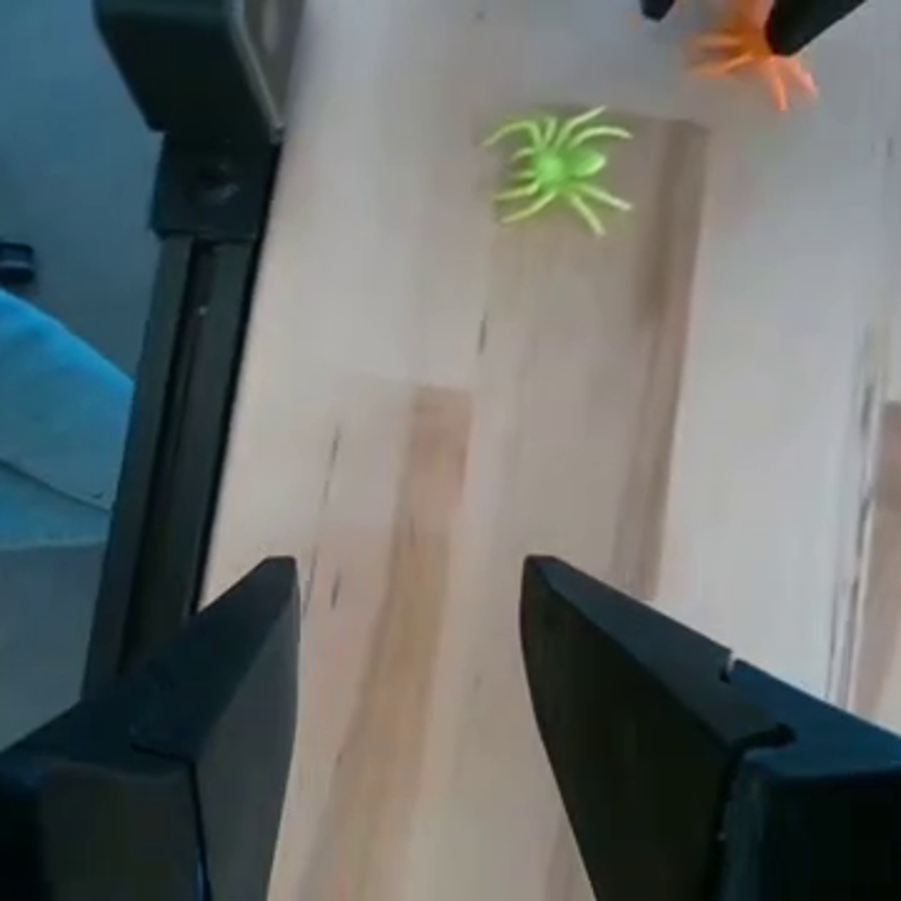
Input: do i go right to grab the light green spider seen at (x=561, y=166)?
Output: Yep.
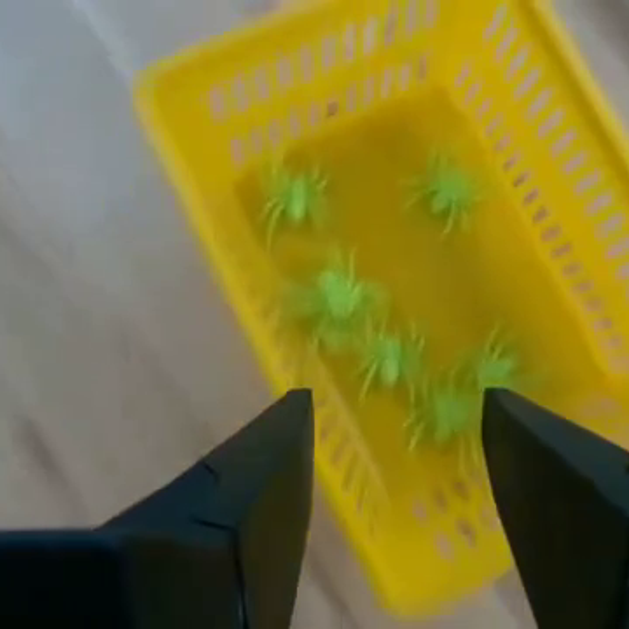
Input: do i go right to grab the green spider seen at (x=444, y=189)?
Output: Yep.
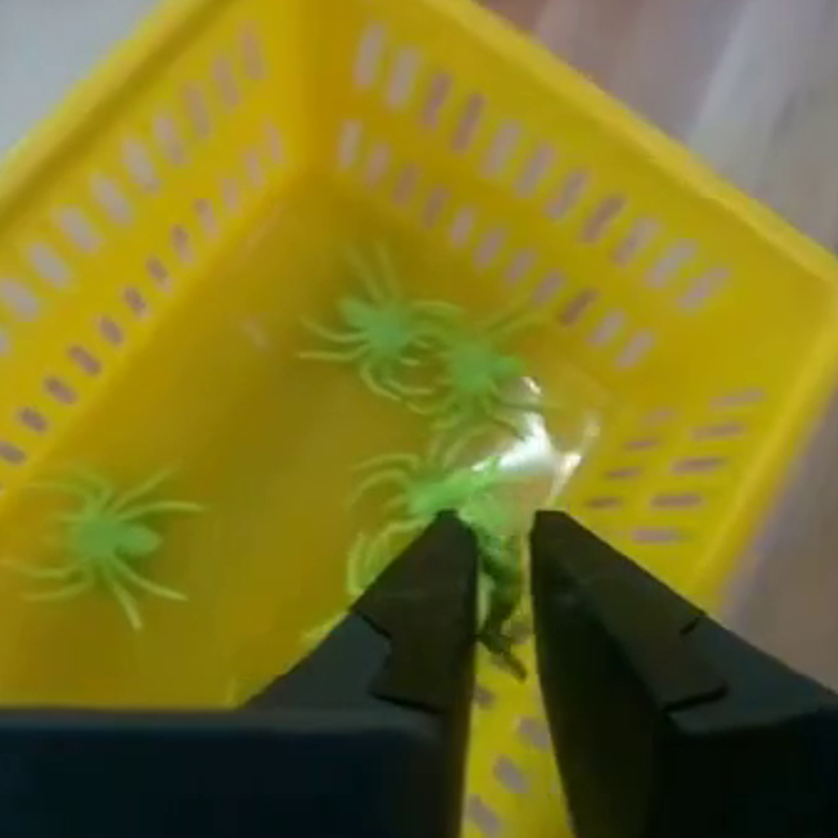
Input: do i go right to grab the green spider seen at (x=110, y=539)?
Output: Nope.
